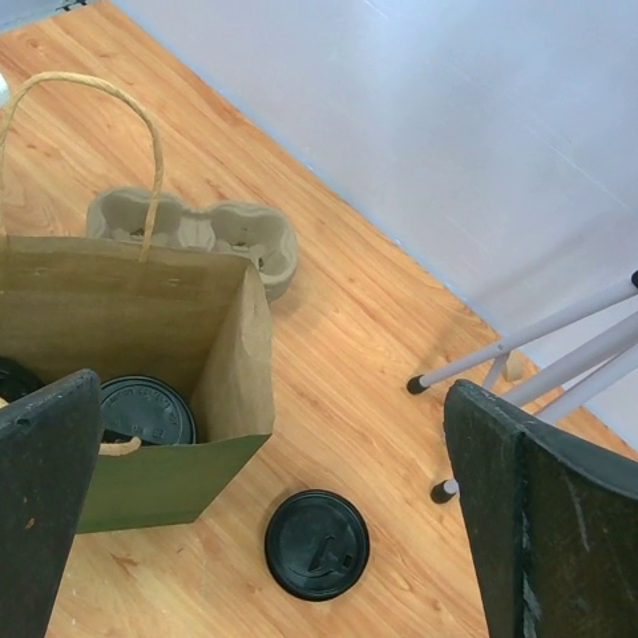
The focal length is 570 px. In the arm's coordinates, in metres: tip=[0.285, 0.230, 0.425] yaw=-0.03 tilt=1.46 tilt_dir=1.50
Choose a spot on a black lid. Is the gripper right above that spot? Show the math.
Black lid: pixel (318, 541)
Where the gripper would land: (142, 588)
Error right in the image ≈ 0.148 m
Error up in the image ≈ 0.041 m
Image right, in the arm's axes = (cos(yaw), sin(yaw)) = (cos(-0.03), sin(-0.03)) = (1.000, -0.030)
Image up, in the arm's axes = (-sin(yaw), cos(yaw)) = (0.030, 1.000)
Move = error right × image right + error up × image up = 0.148 × (1.000, -0.030) + 0.041 × (0.030, 1.000) = (0.149, 0.037) m
Goal = tip + move = (0.285, 0.230) + (0.149, 0.037) = (0.434, 0.267) m
Distance to move = √(0.149² + 0.037²) = 0.154 m
Lined up (within 0.02 m)? 0.154 ≥ 0.02, so no
